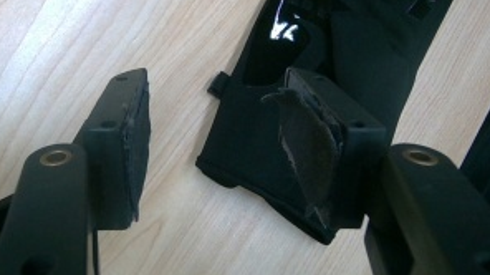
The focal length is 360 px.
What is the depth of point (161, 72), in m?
0.195
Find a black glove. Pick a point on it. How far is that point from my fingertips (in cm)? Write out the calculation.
Where the fingertips would meet: pixel (208, 88), depth ≈ 10.8 cm
Black glove: pixel (356, 5), depth ≈ 20.4 cm
Ahead = object depth - fingertip depth = 20.4 - 10.8 = 9.6 cm
Right of the fingertips ≈ 8.9 cm
Down from the fingertips ≈ -5.2 cm
Distance = sqrt(ahead^2 + right^2 + down^2) = sqrt(9.6^2 + 8.9^2 + (-5.2)^2) = 14.1 cm
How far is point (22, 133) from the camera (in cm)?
18.1
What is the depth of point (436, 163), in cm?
7.1
